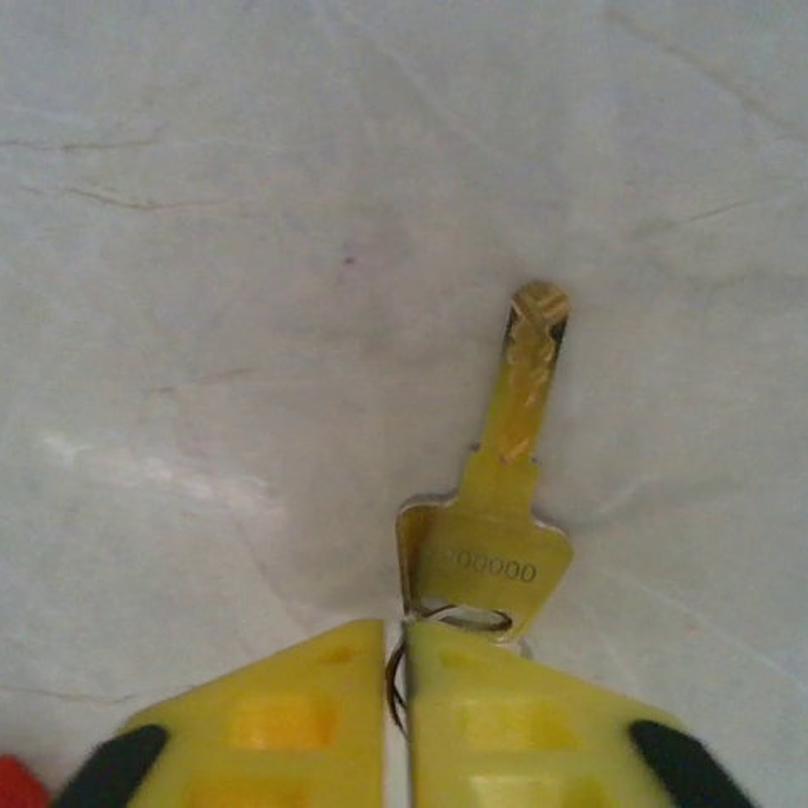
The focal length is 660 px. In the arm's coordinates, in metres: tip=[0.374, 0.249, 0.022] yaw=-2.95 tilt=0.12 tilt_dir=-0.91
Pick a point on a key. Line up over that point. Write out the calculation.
Key: at (473, 547)
Spot straight below the gripper: (398, 622)
Offset right in the picture ~ 0.010 m
Offset up in the picture ~ 0.015 m
Picture right, in the arm's axes = (cos(yaw), sin(yaw)) = (cos(-2.95), sin(-2.95)) = (-0.982, -0.190)
Picture up, in the arm's axes = (-sin(yaw), cos(yaw)) = (0.190, -0.982)
Move = offset right * picture right + offset up * picture up = 0.010 * (-0.982, -0.190) + 0.015 * (0.190, -0.982) = (-0.007, -0.017) m
New position = tip + move = (0.374, 0.249) + (-0.007, -0.017) = (0.367, 0.232) m
Length of the move = sqrt((-0.007)**2 + (-0.017)**2) = 0.018 m
Lined up to begin with (within 0.02 m)? 0.018 < 0.02, so yes
